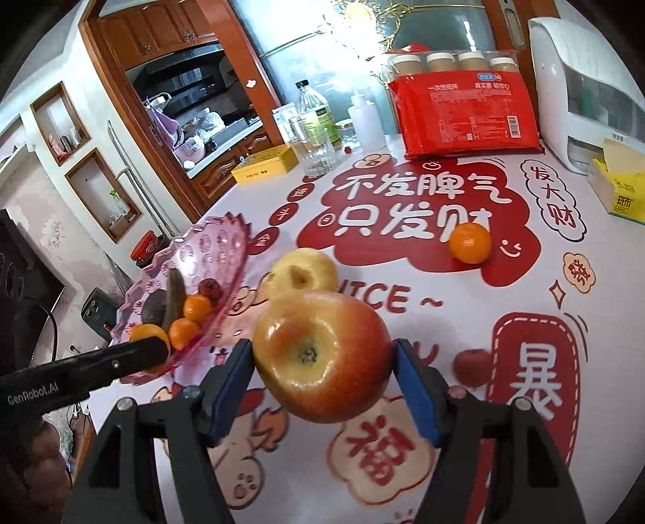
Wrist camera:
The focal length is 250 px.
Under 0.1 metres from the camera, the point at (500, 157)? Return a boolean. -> false
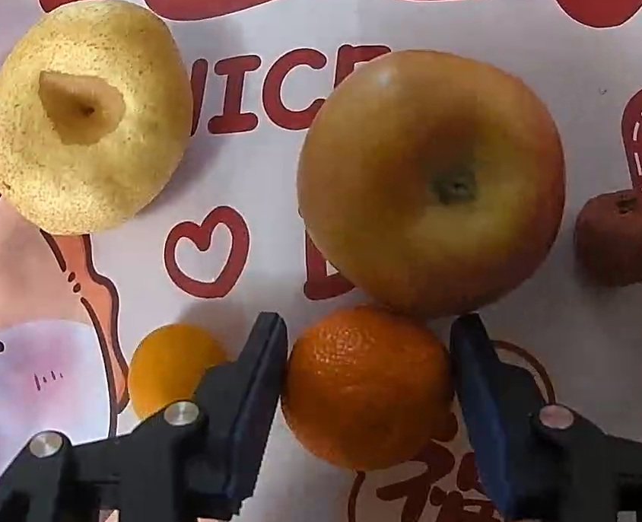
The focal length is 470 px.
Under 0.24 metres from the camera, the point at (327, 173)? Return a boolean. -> true
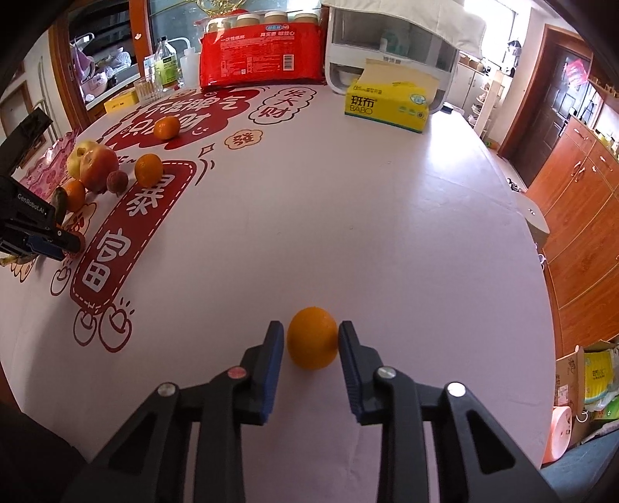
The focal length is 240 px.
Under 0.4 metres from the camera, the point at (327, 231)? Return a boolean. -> true
